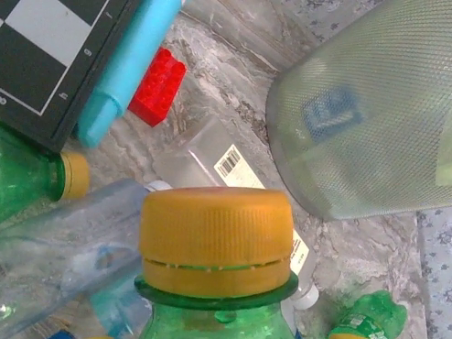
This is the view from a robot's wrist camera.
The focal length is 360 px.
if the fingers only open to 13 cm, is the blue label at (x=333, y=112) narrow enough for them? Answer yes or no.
Yes
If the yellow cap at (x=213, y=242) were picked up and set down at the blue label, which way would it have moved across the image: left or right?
right
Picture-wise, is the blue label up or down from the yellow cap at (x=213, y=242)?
up
